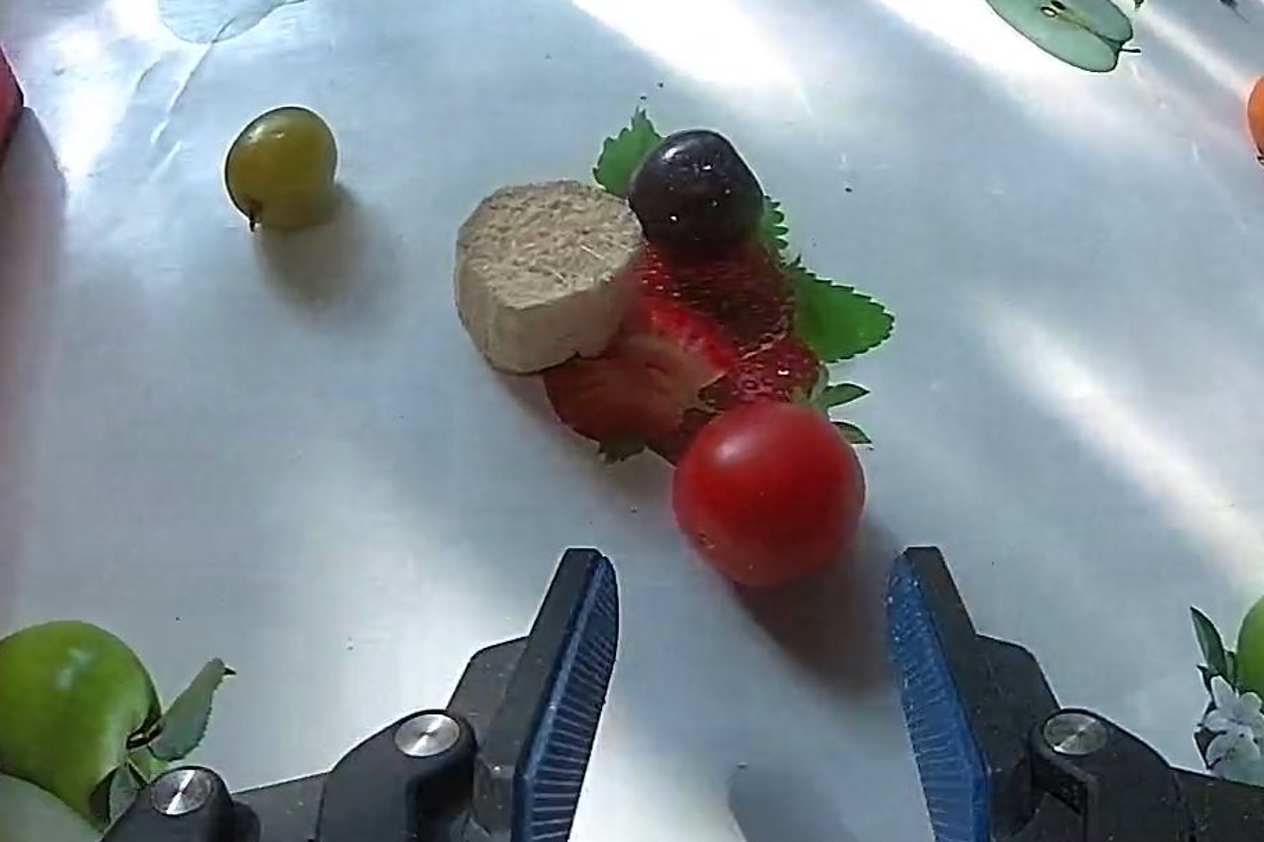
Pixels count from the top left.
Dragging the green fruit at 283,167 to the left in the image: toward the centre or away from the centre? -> away from the centre
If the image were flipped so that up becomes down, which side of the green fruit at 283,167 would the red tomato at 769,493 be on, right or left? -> right
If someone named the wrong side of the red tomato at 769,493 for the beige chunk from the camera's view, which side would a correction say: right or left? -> left
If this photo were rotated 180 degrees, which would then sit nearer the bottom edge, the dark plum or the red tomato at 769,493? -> the dark plum
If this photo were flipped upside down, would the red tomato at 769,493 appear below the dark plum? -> no
